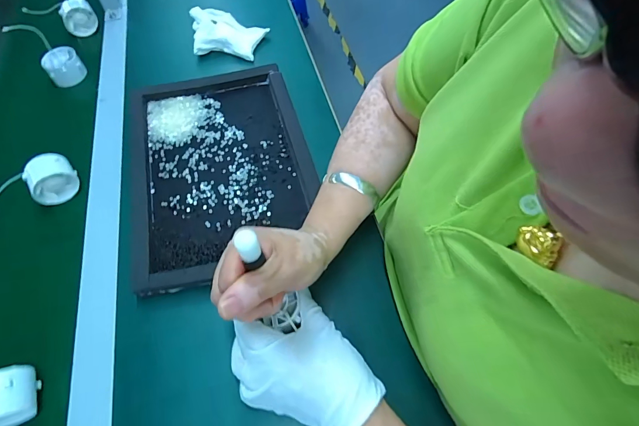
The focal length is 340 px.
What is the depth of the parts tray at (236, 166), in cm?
42.5
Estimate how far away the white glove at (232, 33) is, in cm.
57.4
